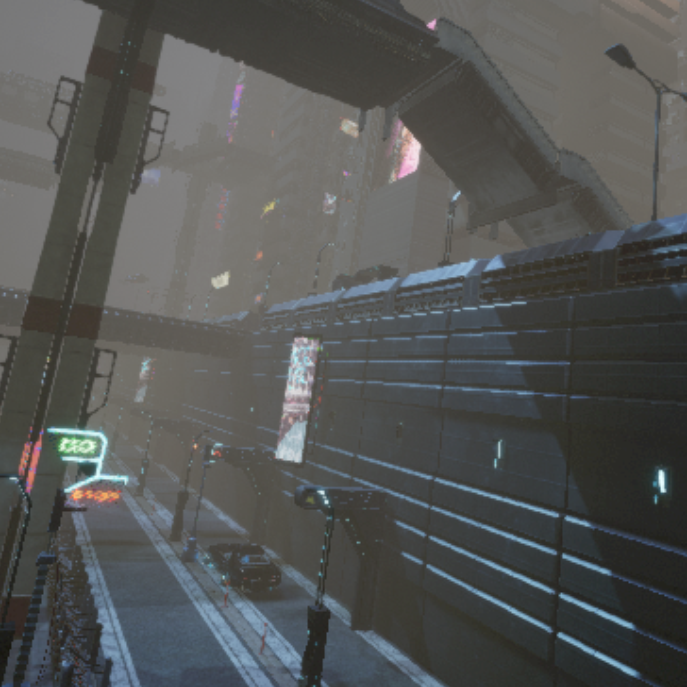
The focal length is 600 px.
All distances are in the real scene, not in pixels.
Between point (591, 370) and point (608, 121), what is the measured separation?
4917cm

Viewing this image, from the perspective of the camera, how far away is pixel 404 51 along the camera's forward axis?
2035 centimetres

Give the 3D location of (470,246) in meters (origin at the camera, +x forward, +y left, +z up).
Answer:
(45.22, -9.84, 7.62)

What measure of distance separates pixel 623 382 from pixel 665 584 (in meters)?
4.56

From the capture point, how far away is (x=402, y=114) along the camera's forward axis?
24933 millimetres

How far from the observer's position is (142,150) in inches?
863

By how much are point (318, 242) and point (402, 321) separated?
4587 centimetres

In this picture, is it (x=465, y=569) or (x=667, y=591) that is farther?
(x=465, y=569)

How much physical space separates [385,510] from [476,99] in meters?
16.2

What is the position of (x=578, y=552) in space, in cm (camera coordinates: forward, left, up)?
(1566, -603, -522)

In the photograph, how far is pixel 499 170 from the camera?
2403cm

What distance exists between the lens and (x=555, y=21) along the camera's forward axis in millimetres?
51388

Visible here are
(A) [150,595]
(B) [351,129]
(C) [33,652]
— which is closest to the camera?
(C) [33,652]

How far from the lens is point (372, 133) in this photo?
2443 inches

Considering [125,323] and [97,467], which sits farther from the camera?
[125,323]

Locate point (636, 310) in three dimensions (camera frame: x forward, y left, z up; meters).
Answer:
(14.85, -7.50, 0.88)

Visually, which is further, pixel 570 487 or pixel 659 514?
pixel 570 487

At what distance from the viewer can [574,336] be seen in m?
16.6

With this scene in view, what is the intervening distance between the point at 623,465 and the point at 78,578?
19449 millimetres

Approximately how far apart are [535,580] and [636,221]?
162 ft

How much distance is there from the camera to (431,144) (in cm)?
2536

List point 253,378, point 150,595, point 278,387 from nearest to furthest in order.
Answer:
point 150,595 < point 278,387 < point 253,378

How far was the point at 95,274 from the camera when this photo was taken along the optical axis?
21.0 meters
